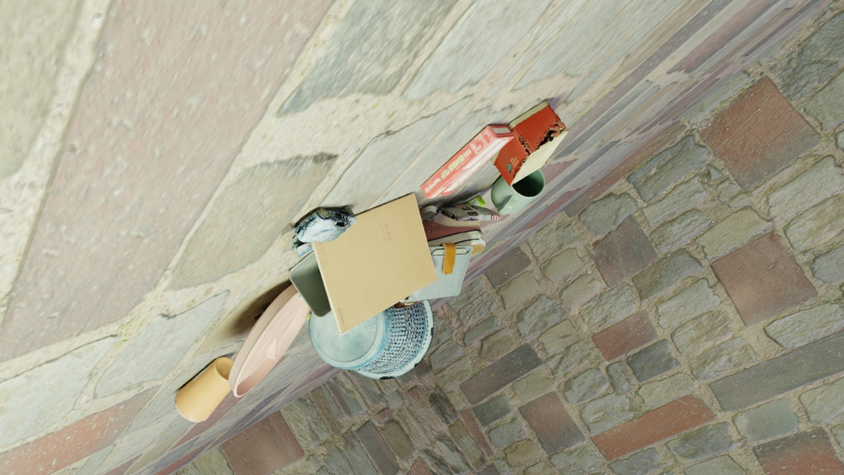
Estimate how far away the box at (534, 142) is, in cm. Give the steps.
Opposite edges: (495, 167), (560, 119)
Real size: about 13.7 cm
Size in the image = sqrt((560 - 495)^2 + (167 - 119)^2) = 81 px
Focal length: about 610 px
Depth = focal length * real size / size in the image = 610 * 13.7 / 81 = 103.2 cm
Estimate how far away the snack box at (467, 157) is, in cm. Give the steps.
Opposite edges: (426, 198), (506, 125)
Real size: about 17.1 cm
Size in the image = sqrt((506 - 426)^2 + (198 - 125)^2) = 108 px
Depth = focal length * real size / size in the image = 610 * 17.1 / 108 = 96.6 cm
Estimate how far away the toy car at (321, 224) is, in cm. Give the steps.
Opposite edges: (294, 227), (356, 221)
Real size: about 8.1 cm
Size in the image = sqrt((356 - 294)^2 + (227 - 221)^2) = 62 px
Depth = focal length * real size / size in the image = 610 * 8.1 / 62 = 79.7 cm
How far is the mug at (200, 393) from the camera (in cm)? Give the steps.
Opposite edges: (233, 361), (180, 414)
Real size: about 14.5 cm
Size in the image = sqrt((233 - 180)^2 + (414 - 361)^2) = 75 px
Depth = focal length * real size / size in the image = 610 * 14.5 / 75 = 117.9 cm
